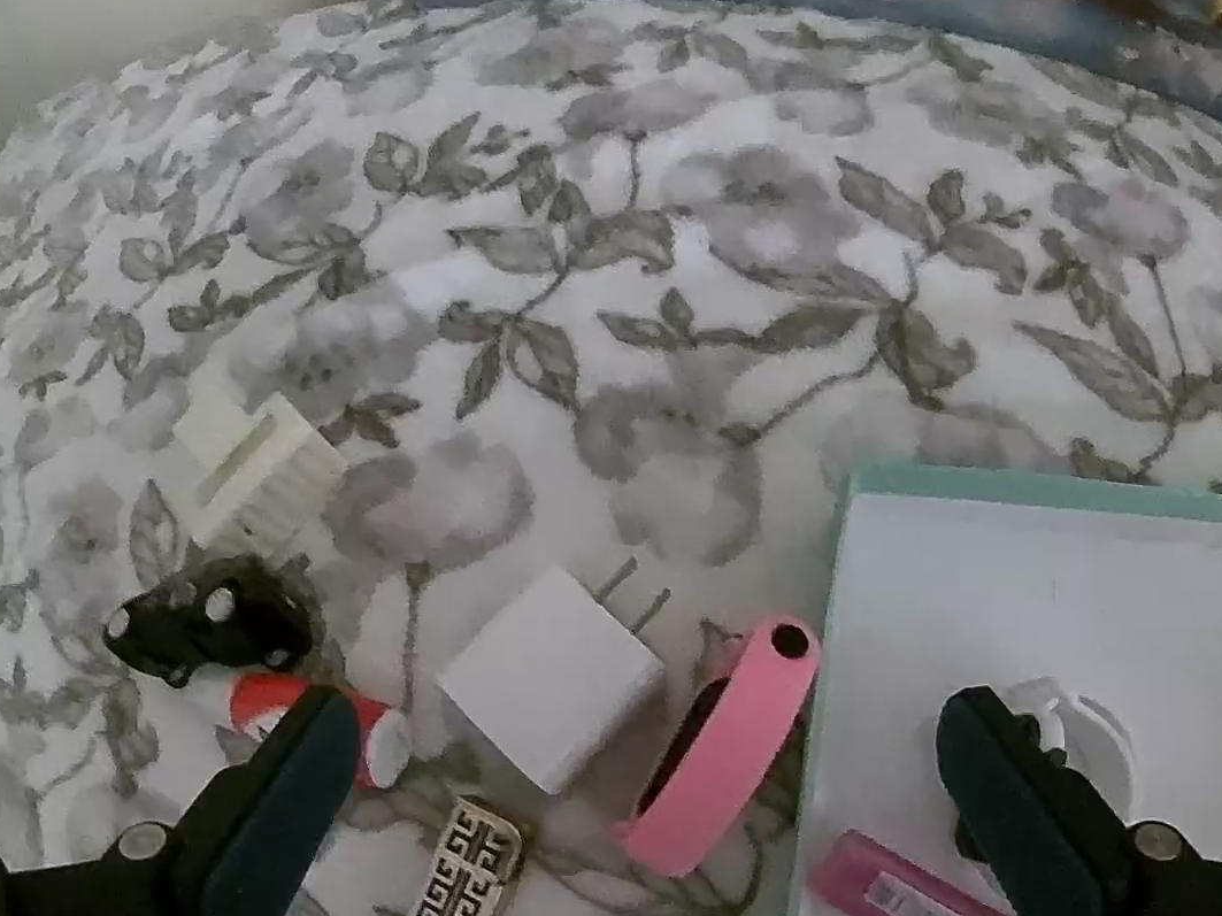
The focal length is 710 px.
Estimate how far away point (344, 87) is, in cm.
30.8
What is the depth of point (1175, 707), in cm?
15.6
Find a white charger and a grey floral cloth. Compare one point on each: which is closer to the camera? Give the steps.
White charger: at (547, 680), depth ≈ 15.8 cm
Grey floral cloth: at (599, 282), depth ≈ 23.1 cm
Comparison: 15.8 < 23.1
Closer to the camera: white charger
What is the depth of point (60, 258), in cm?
29.5
